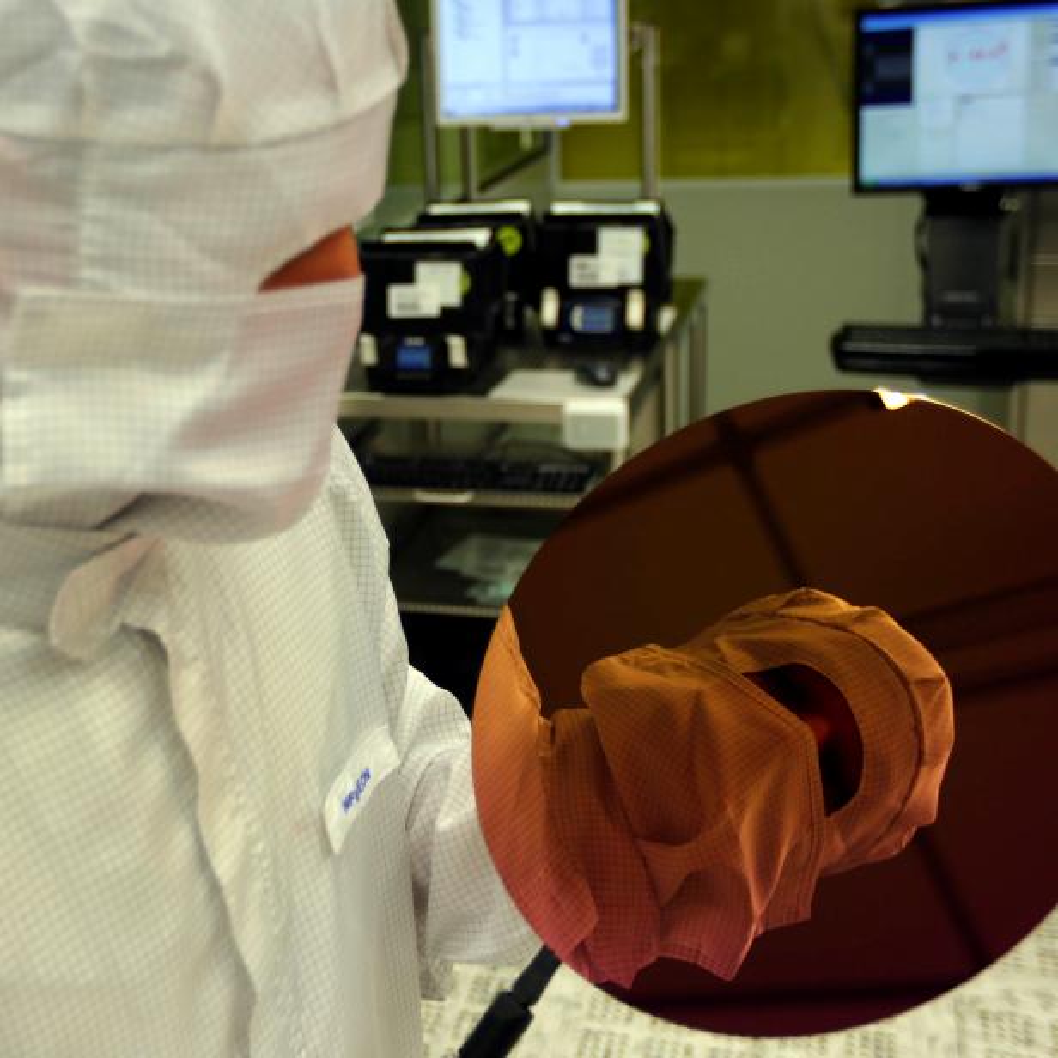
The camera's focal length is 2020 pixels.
> What's the depth of the monitor stand seen at (967, 260) in this frame?
3.6 m.
> What's the distance between the computer keyboard seen at (478, 474) and the monitor stand seen at (967, 260)?
1.0 m.
> From the camera's point of view, is the point at (122, 31) or the point at (643, 267) farther away?
The point at (643, 267).
